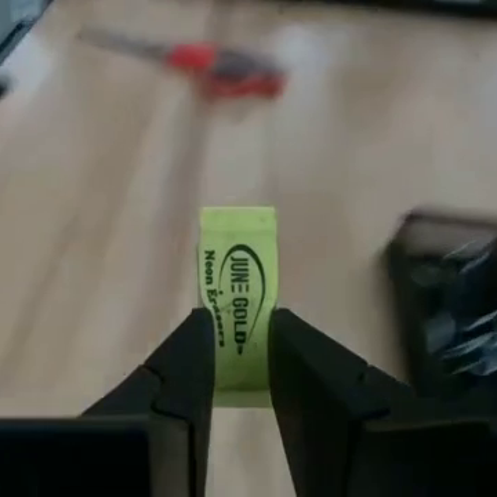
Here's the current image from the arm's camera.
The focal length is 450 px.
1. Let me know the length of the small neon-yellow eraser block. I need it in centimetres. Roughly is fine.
close to 5 cm
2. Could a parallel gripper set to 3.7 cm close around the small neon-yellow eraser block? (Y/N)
Y
